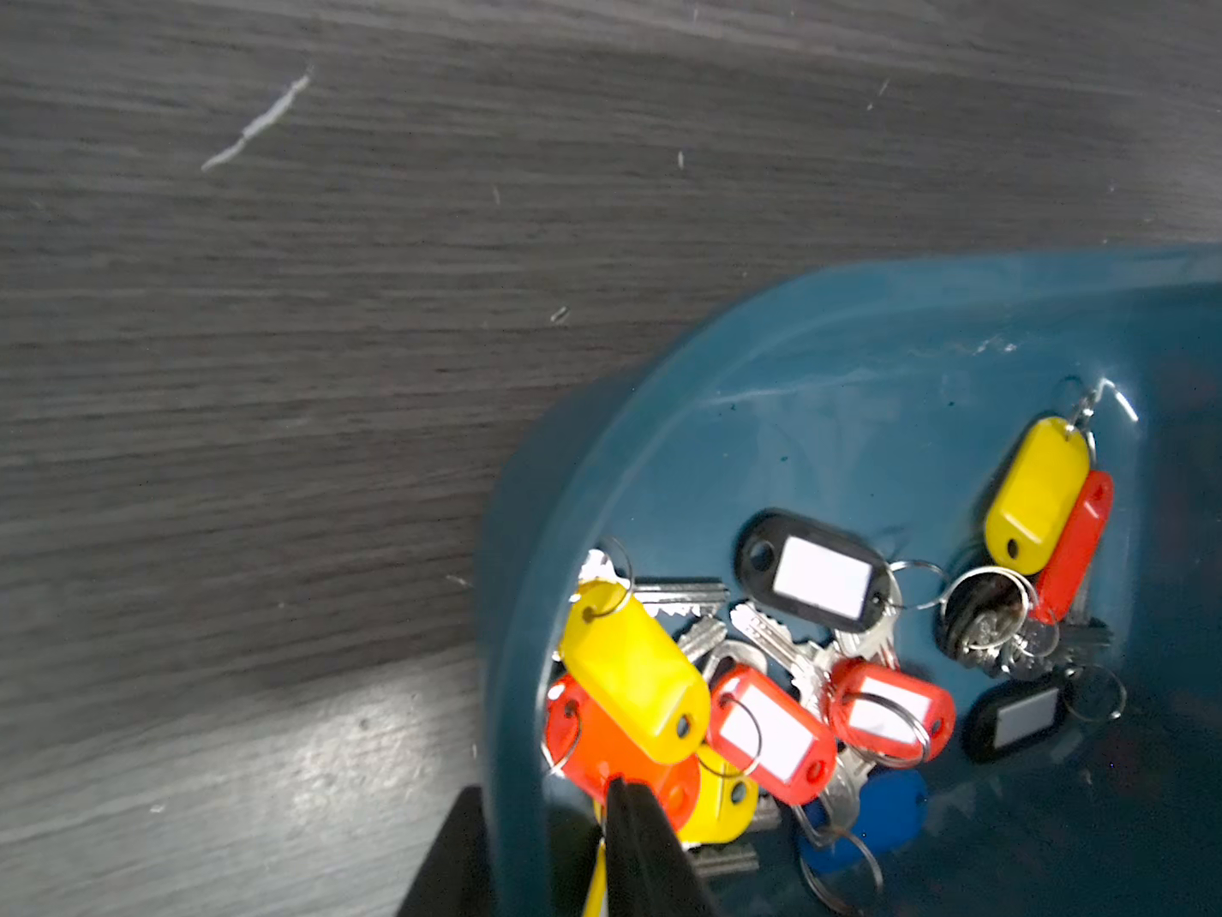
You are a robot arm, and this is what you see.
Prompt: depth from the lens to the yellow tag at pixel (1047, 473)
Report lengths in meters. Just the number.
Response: 0.157

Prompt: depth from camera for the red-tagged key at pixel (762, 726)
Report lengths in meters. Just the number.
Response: 0.129

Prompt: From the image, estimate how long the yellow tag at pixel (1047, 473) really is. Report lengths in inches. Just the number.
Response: 1.6

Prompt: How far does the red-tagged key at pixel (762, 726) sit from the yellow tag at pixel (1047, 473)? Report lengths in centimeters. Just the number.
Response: 10.7

